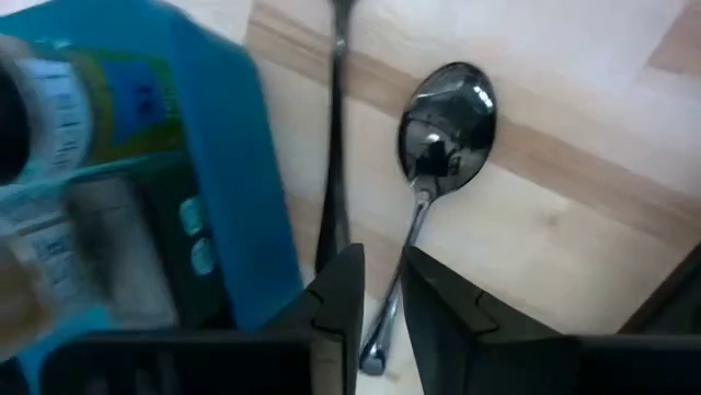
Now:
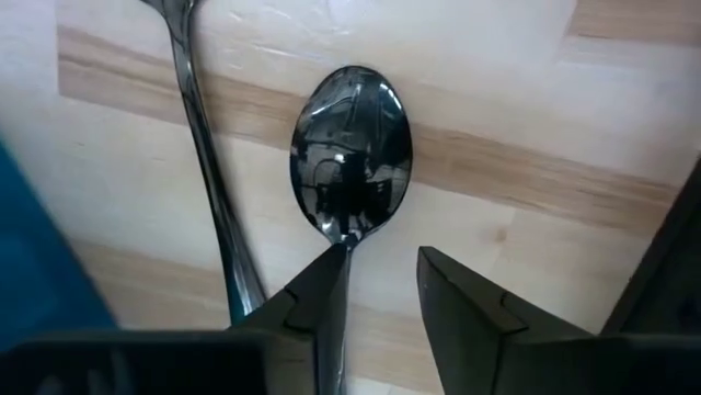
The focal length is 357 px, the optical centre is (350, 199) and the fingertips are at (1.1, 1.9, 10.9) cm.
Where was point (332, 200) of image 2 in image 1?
[417, 166]
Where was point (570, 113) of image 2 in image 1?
[635, 130]
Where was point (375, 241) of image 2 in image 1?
[444, 203]
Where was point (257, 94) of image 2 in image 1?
[384, 72]
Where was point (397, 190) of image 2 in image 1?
[471, 169]
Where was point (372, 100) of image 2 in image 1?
[468, 96]
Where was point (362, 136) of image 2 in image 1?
[454, 123]
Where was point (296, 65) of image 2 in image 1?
[418, 54]
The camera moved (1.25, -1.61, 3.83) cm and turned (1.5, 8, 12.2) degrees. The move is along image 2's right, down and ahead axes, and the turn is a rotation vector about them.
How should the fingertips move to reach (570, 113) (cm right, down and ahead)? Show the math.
Same point in image 1: (635, 130)
Lens distortion: small
With the camera's turn undone = (635, 130) rotated by (-1.5, -8, -12.2) degrees = (543, 97)
Shift in x = 543 - 570 = -27 px
Pixels from centre = 543 - 350 = 193 px
Depth = (focal length * move right - pixels from centre * move ahead) / shift = (357 * 1.25 - 193 * 3.83) / (-27) = (446.25 - 739.19) / (-27) = -292.94 / (-27) = 10.8 cm
Right of the camera = (x - centre x) * depth / focal length = (570 - 350) * 10.8 / 357 = 6.7 cm
Down from the camera = (y - centre y) * depth / focal length = (113 - 199) * 10.8 / 357 = -2.6 cm
Offset = (right, down, depth) - fingertips = (6.7, -2.6, 10.8) - (1.1, 1.9, 10.9) = (5.6, -4.5, -0.1) cm
Between the fingers? no
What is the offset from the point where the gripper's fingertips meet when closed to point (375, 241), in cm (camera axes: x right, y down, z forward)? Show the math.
Same point in image 1: (444, 203)
Lens distortion: small
With the camera's turn undone = (444, 203) rotated by (-1.5, -8, -12.2) degrees = (392, 198)
Shift in y = 198 - 241 = -43 px
Pixels from centre = 198 - 199 = -1 px
Depth = (focal length * move down - pixels from centre * move ahead) / shift = (357 * (-1.61) - (-1) * 3.83) / (-43) = (-574.77 - (-3.83)) / (-43) = -570.94 / (-43) = 13.3 cm
Right of the camera = (x - centre x) * depth / focal length = (375 - 350) * 13.3 / 357 = 0.9 cm
Down from the camera = (y - centre y) * depth / focal length = (241 - 199) * 13.3 / 357 = 1.6 cm
Offset = (right, down, depth) - fingertips = (0.9, 1.6, 13.3) - (1.1, 1.9, 10.9) = (-0.2, -0.3, 2.4) cm
Between the fingers? no
